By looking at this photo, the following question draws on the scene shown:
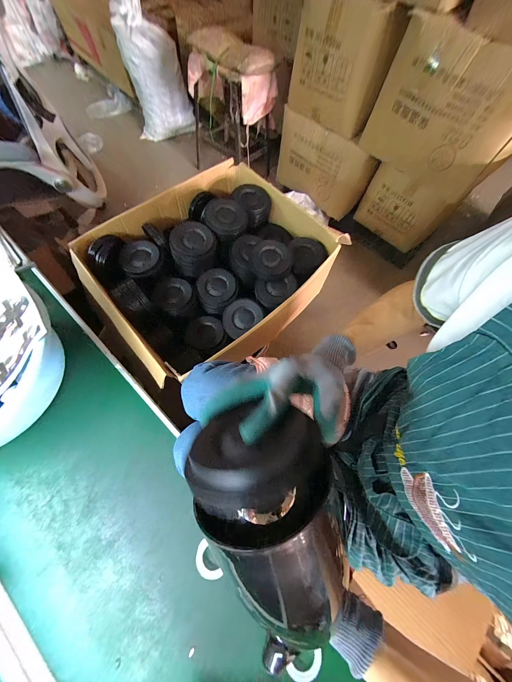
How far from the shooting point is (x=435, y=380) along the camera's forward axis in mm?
246

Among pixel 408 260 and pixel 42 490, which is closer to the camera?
pixel 42 490

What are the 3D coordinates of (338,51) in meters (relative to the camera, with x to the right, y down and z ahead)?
(0.373, -1.305, 1.034)

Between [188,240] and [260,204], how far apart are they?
29.2 centimetres

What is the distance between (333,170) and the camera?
1409 mm

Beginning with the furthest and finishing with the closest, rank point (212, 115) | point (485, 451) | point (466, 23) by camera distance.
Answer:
point (212, 115) → point (466, 23) → point (485, 451)

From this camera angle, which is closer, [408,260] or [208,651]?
[208,651]

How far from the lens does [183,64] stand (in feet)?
6.130

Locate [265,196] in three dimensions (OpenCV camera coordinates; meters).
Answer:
(0.032, -0.470, 0.749)

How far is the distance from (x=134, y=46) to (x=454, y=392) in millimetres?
2904

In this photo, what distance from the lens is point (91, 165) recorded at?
1195mm

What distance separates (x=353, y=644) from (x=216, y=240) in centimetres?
77.2

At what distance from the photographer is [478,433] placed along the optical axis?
19.8 cm

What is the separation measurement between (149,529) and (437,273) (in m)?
0.612

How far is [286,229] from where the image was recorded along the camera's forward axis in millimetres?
826

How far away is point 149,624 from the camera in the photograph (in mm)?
361

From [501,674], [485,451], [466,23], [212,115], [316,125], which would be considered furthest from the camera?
[212,115]

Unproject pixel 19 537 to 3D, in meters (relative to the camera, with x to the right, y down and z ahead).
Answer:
(-0.402, 0.334, 0.391)

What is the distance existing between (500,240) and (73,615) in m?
0.735

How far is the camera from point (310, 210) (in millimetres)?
1724

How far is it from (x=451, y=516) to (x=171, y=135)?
9.642 feet

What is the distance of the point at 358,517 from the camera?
359 mm

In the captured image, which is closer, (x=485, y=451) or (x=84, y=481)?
(x=485, y=451)
